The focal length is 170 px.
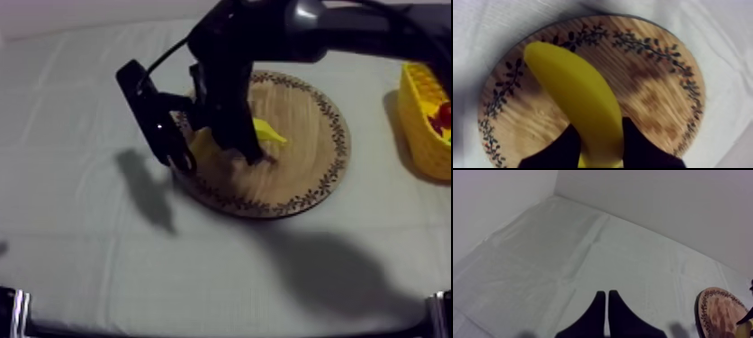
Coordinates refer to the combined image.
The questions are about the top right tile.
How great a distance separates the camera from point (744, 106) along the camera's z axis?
0.892ft

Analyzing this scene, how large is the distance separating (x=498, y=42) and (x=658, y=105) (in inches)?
7.27

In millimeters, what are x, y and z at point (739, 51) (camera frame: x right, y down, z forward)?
(198, -51, 203)

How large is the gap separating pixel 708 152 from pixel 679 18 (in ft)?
0.96

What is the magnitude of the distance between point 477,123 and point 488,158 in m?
0.05

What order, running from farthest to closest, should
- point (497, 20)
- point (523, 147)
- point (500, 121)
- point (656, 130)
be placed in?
point (656, 130)
point (523, 147)
point (500, 121)
point (497, 20)

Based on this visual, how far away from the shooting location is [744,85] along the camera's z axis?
0.792ft

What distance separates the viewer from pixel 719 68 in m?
0.21

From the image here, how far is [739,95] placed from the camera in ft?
0.82

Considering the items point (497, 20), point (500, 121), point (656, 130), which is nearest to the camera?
point (497, 20)

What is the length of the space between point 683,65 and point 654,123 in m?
0.08

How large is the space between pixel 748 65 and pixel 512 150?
375mm

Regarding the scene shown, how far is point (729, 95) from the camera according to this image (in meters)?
0.24

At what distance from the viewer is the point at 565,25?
13.2 centimetres

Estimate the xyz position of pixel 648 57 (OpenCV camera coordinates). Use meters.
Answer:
(0.040, -0.027, 0.164)

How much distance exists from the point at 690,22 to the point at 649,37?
58 millimetres

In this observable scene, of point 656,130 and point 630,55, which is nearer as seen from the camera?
point 630,55

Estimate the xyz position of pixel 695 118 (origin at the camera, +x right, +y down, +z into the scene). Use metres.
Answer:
(0.125, 0.048, 0.223)

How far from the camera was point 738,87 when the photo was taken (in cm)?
23.9

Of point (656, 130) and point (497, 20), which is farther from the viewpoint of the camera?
point (656, 130)

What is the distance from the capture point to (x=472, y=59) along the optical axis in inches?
5.04

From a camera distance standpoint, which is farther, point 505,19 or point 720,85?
point 720,85

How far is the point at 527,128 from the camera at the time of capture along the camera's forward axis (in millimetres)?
172
